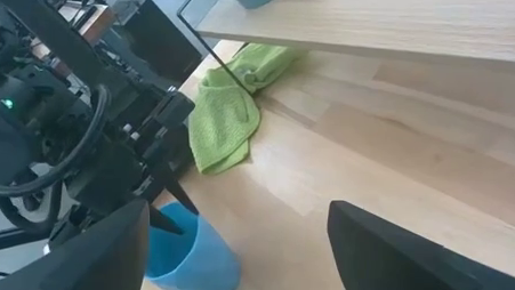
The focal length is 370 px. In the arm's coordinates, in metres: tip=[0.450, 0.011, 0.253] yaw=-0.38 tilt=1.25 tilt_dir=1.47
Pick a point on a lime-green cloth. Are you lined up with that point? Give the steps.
Lime-green cloth: at (225, 115)
Going straight down, the gripper lands: below the picture
Error right in the picture: about -0.158 m
Error up in the picture: about 0.362 m
Picture right, in the arm's axes = (cos(yaw), sin(yaw)) = (cos(-0.38), sin(-0.38)) = (0.929, -0.371)
Picture up, in the arm's axes = (-sin(yaw), cos(yaw)) = (0.371, 0.929)
Move = error right * picture right + error up * picture up = -0.158 * (0.929, -0.371) + 0.362 * (0.371, 0.929) = (-0.012, 0.395) m
Goal = tip + move = (0.450, 0.011) + (-0.012, 0.395) = (0.438, 0.406) m
Distance to move = sqrt((-0.012)^2 + 0.395^2) = 0.395 m
Lined up (within 0.02 m)? 0.395 >= 0.02, so no
